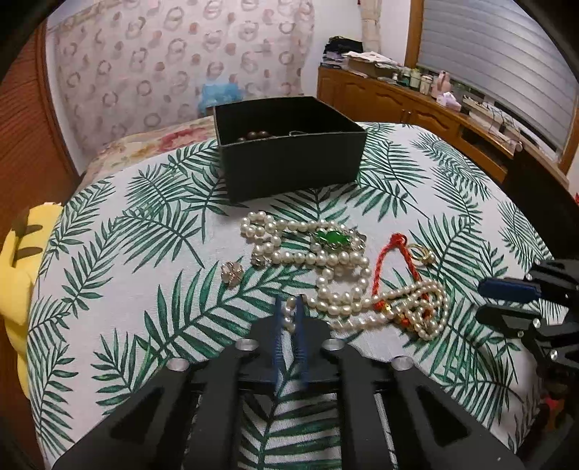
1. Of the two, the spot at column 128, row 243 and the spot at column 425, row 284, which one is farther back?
spot at column 128, row 243
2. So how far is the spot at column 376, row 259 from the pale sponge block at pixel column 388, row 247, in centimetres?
No pale sponge block visible
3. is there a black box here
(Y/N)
Y
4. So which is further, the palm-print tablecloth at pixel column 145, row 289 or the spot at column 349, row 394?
palm-print tablecloth at pixel column 145, row 289
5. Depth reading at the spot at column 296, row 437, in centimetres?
8.3
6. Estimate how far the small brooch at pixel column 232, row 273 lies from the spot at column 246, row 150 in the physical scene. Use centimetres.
8.9
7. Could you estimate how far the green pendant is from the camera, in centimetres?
14.9
